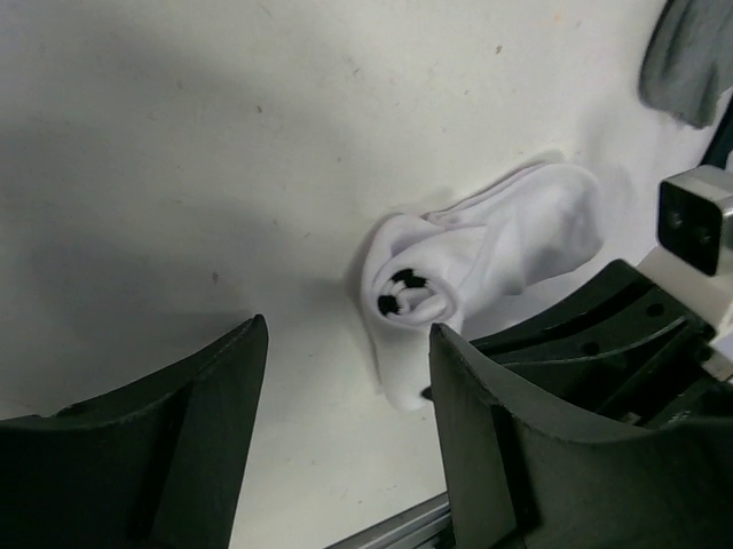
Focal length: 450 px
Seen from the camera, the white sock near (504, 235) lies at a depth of 251 mm.
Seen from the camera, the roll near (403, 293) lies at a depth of 195 mm.
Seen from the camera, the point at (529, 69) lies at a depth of 201 mm.
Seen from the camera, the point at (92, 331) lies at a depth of 117 mm.
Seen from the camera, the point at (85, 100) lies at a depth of 95 mm.
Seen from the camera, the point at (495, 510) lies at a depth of 78 mm.
